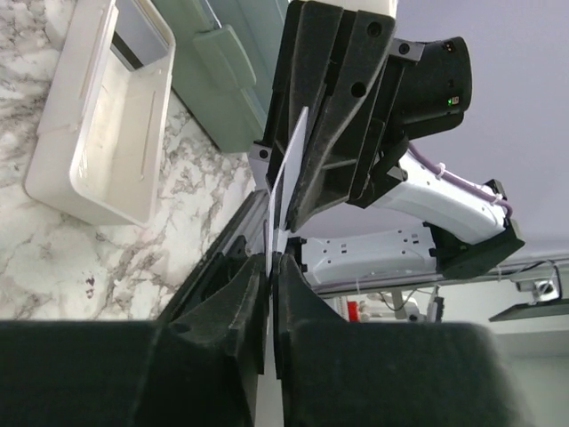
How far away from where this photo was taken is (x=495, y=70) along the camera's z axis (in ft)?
2.01

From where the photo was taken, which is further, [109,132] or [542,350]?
[542,350]

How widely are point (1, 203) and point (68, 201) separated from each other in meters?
0.04

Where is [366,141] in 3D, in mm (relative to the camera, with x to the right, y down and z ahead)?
(47, -45, 207)

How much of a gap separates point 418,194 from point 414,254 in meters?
0.15

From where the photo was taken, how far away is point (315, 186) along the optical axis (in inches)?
6.52

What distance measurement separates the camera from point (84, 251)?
1.102 feet

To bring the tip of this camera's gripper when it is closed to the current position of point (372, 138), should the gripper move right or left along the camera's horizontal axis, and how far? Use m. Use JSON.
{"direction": "right", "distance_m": 0.057}

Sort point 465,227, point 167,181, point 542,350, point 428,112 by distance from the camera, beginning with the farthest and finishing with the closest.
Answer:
point 542,350 → point 167,181 → point 465,227 → point 428,112

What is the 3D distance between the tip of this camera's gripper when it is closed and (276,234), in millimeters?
16

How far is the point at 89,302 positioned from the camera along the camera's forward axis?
33.2 cm

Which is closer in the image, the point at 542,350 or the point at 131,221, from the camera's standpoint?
the point at 131,221

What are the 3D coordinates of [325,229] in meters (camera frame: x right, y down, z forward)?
(0.100, 0.031, 0.909)

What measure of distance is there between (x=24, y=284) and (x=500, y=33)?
29.22 inches

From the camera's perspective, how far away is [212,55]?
0.45m

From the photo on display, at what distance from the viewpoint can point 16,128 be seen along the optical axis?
28.8 centimetres

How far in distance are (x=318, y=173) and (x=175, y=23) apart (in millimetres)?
380

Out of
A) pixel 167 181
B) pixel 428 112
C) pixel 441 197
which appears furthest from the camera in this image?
pixel 167 181

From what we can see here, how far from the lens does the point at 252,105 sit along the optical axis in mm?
536

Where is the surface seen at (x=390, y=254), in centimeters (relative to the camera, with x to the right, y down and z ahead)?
(14.8, 5.3, 50.0)

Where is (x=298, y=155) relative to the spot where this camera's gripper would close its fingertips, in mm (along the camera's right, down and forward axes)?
(11, -46, 1)

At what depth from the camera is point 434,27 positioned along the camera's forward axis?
2.012 ft

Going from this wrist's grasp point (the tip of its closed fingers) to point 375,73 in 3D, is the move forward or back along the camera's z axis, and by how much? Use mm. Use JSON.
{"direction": "forward", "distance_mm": 27}

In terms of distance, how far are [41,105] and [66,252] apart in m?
0.14

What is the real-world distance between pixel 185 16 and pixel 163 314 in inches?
14.44

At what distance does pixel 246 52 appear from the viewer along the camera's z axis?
1.525ft

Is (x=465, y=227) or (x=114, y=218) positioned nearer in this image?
(x=114, y=218)
